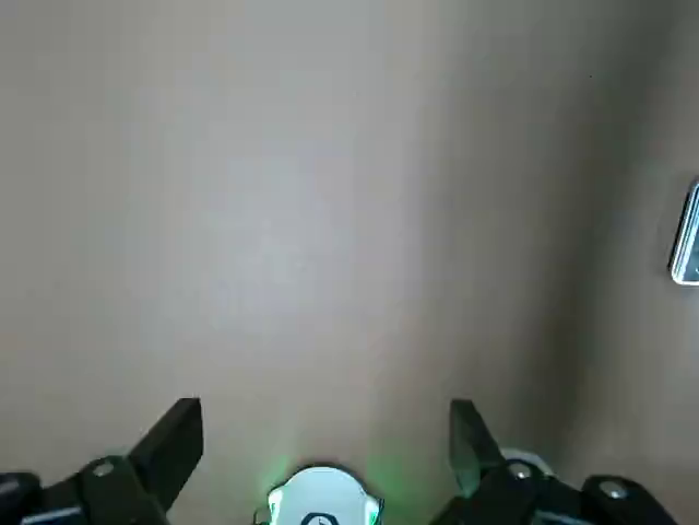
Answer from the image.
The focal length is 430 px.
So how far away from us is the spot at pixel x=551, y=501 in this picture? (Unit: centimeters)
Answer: 9.1 cm
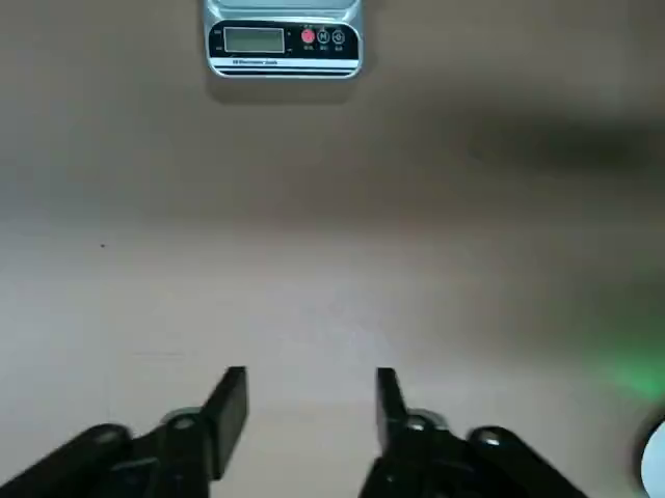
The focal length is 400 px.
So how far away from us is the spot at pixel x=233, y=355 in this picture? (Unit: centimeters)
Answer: 42.6 cm
